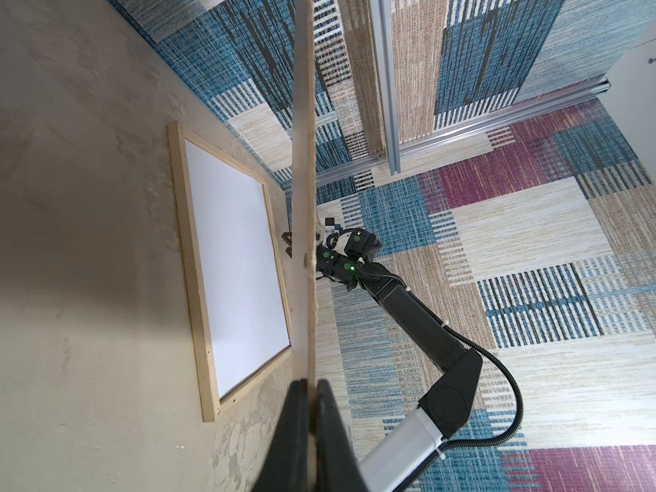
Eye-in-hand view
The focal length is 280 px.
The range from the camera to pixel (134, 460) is 28 centimetres.
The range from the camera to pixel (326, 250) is 68 centimetres.
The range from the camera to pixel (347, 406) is 77 centimetres.
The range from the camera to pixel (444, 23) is 53 centimetres.
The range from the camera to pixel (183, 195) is 42 centimetres.
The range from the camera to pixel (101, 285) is 28 centimetres.
